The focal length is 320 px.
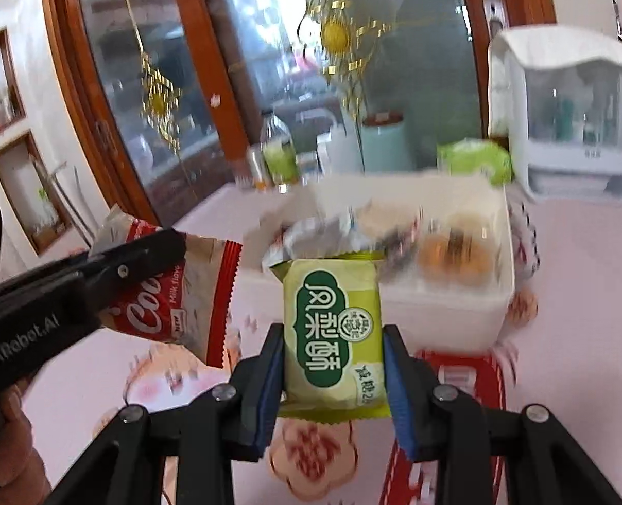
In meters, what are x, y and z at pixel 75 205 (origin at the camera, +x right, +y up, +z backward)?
(-1.218, 0.237, -1.280)

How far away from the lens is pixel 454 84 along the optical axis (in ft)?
1.82

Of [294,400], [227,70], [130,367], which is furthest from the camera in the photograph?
[227,70]

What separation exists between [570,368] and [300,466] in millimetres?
272

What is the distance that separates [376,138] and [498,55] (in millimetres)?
297

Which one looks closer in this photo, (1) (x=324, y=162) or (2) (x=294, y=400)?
(2) (x=294, y=400)

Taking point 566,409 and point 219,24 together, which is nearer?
point 566,409

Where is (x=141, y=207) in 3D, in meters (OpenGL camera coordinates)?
(-0.750, 0.196, -1.241)

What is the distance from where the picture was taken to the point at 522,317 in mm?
283

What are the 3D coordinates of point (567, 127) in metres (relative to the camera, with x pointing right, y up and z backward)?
(0.403, 0.201, -0.346)

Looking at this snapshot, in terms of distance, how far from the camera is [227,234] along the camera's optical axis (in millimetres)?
636

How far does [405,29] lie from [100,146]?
1253 millimetres

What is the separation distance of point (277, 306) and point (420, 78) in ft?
1.84

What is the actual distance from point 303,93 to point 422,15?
341mm

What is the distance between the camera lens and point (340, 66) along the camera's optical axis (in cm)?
61.7

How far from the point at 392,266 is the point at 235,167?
580 mm

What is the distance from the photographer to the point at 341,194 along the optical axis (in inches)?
19.98

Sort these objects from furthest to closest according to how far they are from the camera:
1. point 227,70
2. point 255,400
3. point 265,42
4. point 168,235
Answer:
1. point 227,70
2. point 265,42
3. point 168,235
4. point 255,400

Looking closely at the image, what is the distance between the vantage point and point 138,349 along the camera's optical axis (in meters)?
0.41

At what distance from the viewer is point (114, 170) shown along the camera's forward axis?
116.0 cm

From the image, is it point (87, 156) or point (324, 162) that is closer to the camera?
point (324, 162)

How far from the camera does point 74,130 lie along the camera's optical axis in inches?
43.55

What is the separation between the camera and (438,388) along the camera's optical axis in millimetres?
75
